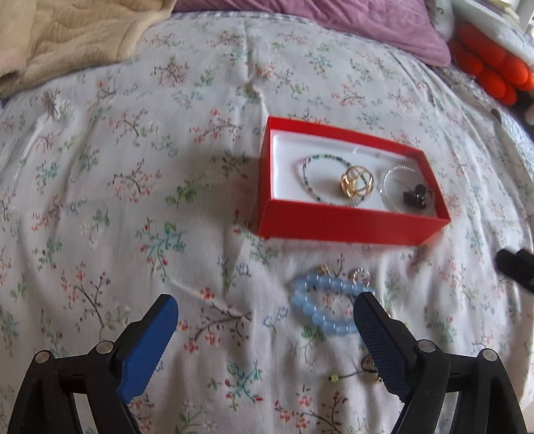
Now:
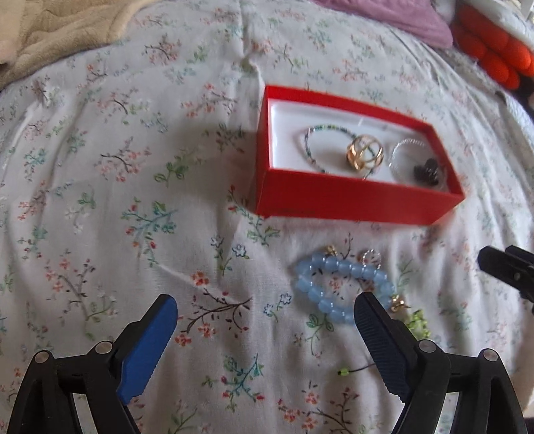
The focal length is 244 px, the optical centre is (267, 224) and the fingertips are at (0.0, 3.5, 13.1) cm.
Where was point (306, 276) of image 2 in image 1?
[302, 292]
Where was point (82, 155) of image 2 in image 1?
[95, 174]
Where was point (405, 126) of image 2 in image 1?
[397, 153]
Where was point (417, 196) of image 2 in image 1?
[405, 221]
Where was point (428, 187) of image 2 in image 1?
[416, 212]
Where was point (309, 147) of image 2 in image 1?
[307, 176]
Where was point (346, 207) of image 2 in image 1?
[339, 231]
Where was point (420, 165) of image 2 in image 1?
[410, 190]
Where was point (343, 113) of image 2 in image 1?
[339, 142]
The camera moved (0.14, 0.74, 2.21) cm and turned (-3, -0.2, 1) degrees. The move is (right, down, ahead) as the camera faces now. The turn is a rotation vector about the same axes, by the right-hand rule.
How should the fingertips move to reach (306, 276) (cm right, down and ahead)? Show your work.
Same point in image 1: (302, 292)
Lens distortion: small
Corrected for the turn = (302, 292) rotated by (3, 0.2, -1) degrees = (303, 278)
Disparity in x = 303 - 306 = -3 px, too small to triangulate
Depth by eye ≈ 17.4 cm
Right of the camera ≈ 2.9 cm
Down from the camera ≈ 3.8 cm
Offset = (right, down, depth) - fingertips = (2.9, 3.8, 17.4) - (0.0, 3.5, 13.1) = (2.9, 0.3, 4.3) cm
Is that point where the fingertips would close? no
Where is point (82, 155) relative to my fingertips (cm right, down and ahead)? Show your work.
Same point in image 1: (95, 174)
Lens distortion: too large to triangulate
Depth by eye ≈ 18.6 cm
Right of the camera ≈ -18.7 cm
Down from the camera ≈ -6.9 cm
Offset = (right, down, depth) - fingertips = (-18.7, -6.9, 18.6) - (0.0, 3.5, 13.1) = (-18.7, -10.4, 5.5) cm
Is that point where the fingertips would close? no
